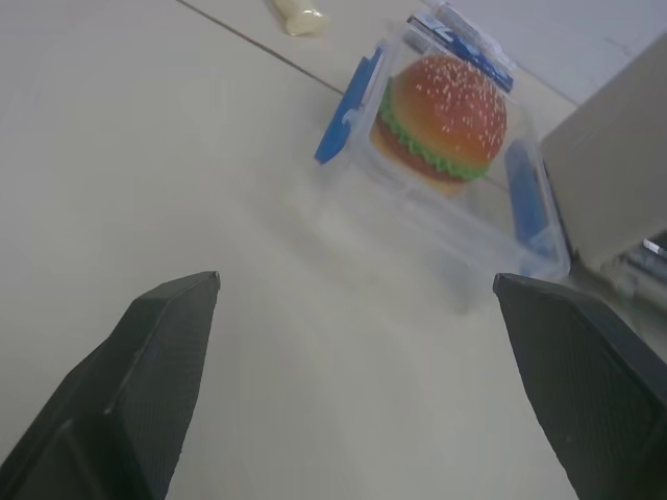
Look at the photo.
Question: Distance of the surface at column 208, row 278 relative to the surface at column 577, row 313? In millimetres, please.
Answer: 75 mm or so.

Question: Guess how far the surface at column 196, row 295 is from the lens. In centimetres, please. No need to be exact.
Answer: It's roughly 9 cm from the lens.

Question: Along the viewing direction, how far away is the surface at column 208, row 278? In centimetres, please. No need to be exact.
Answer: It's roughly 9 cm from the lens.

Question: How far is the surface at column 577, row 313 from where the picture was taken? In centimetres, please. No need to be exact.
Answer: Close to 7 cm.

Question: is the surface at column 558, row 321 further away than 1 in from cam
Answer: Yes.

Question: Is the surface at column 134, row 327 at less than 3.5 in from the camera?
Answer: Yes.

